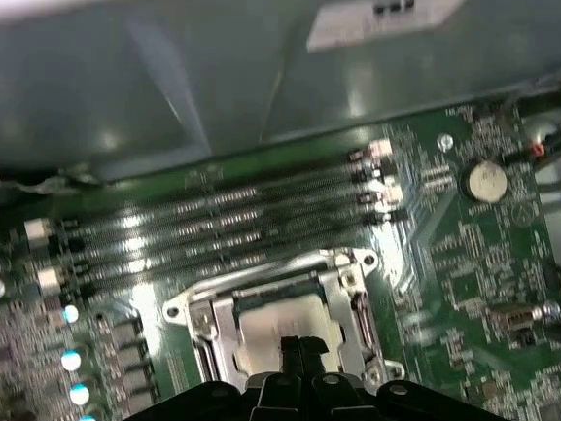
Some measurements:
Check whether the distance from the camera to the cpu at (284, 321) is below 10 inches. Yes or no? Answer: Yes
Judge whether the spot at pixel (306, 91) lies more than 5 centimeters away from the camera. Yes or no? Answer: Yes
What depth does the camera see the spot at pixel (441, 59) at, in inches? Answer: Around 4.4 inches
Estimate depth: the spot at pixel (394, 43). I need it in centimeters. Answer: Around 8.9 centimeters
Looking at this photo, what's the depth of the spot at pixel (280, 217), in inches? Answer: Around 7.1 inches
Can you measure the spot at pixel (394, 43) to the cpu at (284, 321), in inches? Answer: Around 4.9 inches
